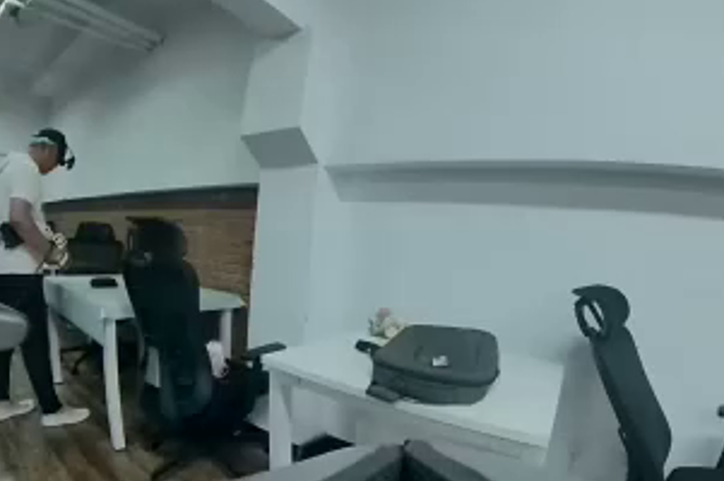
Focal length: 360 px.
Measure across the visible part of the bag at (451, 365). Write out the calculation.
Real span ≈ 32.0 cm
Endpoints: (373, 360), (498, 368)
Span in pixels = √((498 − 373)² + (368 − 360)²) = 125 px
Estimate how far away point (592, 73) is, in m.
1.18
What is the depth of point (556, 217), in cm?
138.8
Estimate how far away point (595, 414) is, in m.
1.29
